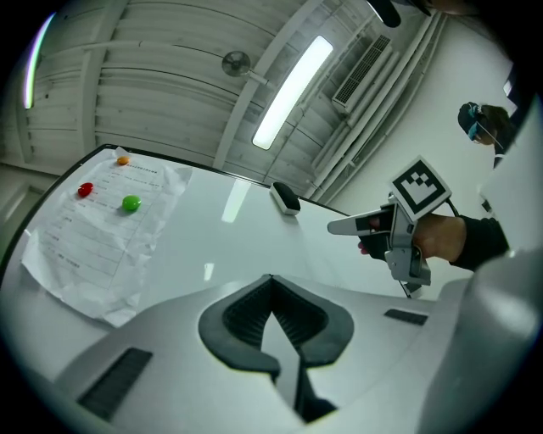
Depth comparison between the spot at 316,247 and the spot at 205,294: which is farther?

the spot at 316,247

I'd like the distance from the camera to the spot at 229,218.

9.0 inches

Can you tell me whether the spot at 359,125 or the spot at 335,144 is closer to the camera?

the spot at 359,125

